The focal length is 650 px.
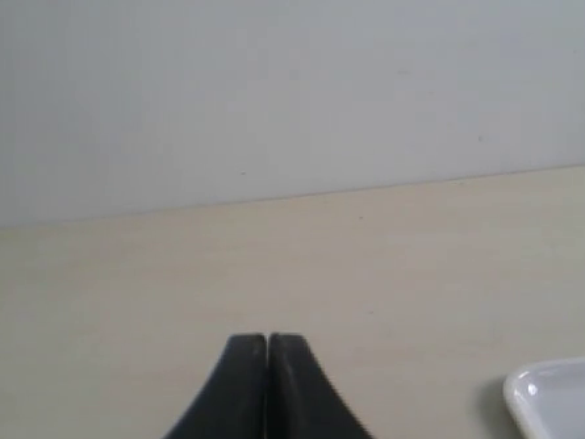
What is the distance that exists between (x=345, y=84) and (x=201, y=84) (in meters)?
0.147

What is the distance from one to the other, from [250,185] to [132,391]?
1.035 feet

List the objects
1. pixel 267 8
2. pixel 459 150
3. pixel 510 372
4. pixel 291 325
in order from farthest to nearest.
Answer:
1. pixel 459 150
2. pixel 267 8
3. pixel 291 325
4. pixel 510 372

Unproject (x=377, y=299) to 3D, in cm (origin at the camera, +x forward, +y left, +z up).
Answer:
(51.9, -6.8, -6.3)

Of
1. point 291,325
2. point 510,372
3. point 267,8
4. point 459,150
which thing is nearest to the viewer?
point 510,372

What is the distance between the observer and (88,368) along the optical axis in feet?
1.557

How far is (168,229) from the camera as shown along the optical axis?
677 millimetres

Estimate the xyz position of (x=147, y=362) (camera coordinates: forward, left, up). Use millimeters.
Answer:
(474, 106, -105)

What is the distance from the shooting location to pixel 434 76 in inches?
26.30

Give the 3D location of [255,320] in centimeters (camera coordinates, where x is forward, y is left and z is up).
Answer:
(51.0, 2.9, -7.9)

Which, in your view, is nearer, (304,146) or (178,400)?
(178,400)

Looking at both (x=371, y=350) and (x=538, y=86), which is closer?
(x=371, y=350)

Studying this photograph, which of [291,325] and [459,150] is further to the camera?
[459,150]

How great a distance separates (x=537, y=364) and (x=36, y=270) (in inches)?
17.88

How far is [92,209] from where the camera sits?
716 mm

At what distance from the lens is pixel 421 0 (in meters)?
0.631

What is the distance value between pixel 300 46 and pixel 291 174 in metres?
0.139

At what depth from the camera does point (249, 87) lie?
0.661 m

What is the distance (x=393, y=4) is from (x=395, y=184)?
0.636 feet

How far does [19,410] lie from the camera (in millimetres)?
439

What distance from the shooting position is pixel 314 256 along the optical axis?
59.2 cm

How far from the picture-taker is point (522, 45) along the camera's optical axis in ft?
2.163

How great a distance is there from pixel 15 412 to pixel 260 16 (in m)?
0.411
